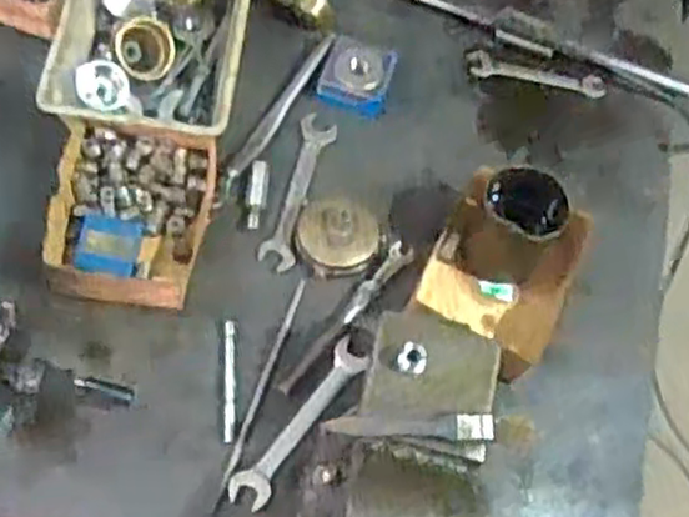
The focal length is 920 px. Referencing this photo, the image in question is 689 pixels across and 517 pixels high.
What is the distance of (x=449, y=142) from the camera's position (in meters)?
0.95

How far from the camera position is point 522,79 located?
1.00 meters

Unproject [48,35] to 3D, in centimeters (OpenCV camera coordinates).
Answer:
(-29.7, -22.3, 91.0)

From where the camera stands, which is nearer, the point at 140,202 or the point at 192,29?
the point at 140,202

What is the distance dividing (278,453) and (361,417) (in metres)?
0.12

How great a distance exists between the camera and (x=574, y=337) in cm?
85.6

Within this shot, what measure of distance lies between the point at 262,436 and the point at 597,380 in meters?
0.31

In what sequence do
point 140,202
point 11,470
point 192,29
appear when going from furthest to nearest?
point 192,29
point 140,202
point 11,470

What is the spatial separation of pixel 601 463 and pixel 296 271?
32.3 centimetres

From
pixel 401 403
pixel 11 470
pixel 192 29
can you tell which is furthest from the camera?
pixel 192 29

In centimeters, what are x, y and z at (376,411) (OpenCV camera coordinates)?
(2.4, 11.6, 69.7)

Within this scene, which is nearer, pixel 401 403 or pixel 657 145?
pixel 401 403

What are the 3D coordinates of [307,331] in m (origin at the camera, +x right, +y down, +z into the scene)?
(-0.033, 0.066, 0.834)

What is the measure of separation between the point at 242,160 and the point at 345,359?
221mm

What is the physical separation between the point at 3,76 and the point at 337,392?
0.46m

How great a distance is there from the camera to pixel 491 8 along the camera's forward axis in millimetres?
1035

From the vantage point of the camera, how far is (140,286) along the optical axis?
2.667ft

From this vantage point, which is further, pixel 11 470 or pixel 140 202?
pixel 140 202

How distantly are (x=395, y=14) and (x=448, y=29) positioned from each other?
0.06 m

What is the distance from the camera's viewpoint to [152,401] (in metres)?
0.80

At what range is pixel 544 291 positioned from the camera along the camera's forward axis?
86.5cm

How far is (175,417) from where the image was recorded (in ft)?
2.63

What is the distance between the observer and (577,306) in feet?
2.83
